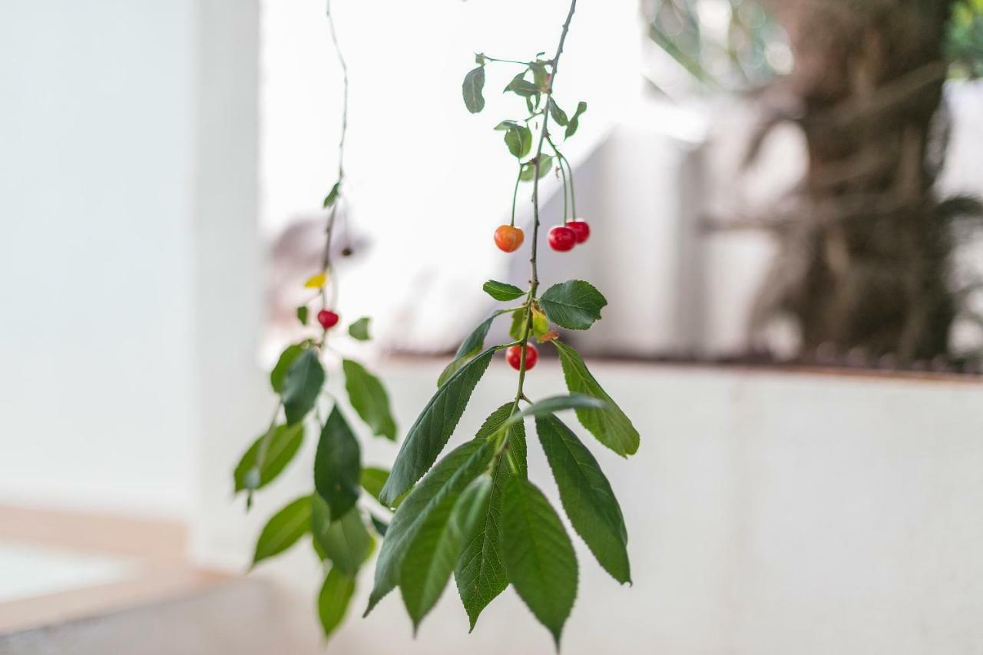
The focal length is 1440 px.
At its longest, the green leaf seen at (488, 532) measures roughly 12.0cm.
